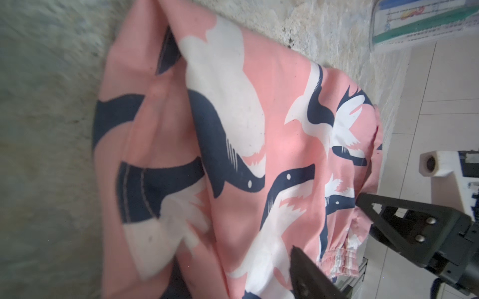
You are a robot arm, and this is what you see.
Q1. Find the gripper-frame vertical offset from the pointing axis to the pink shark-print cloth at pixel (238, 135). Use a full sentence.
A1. In the gripper's frame, the vertical correction needed to align with the pink shark-print cloth at pixel (238, 135) is 0.059 m up.

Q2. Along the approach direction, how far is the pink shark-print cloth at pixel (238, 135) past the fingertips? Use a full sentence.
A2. In the pointing direction, the distance still to close between the jaws and the pink shark-print cloth at pixel (238, 135) is 0.020 m.

